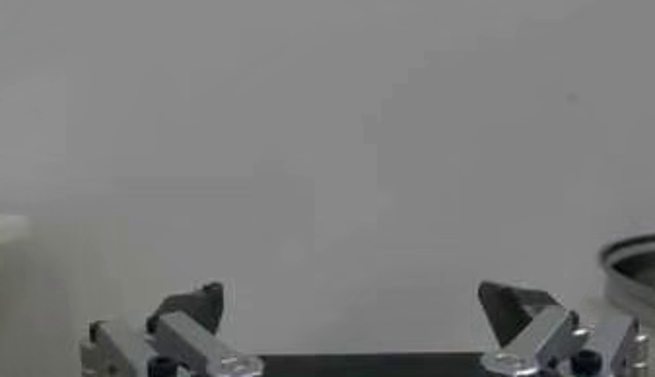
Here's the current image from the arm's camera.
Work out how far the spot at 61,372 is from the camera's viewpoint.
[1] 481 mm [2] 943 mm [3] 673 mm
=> 3
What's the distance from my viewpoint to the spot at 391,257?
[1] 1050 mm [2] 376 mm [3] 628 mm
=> 3
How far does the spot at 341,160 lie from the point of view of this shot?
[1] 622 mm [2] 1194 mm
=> 1
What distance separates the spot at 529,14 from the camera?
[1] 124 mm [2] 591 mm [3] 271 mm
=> 2
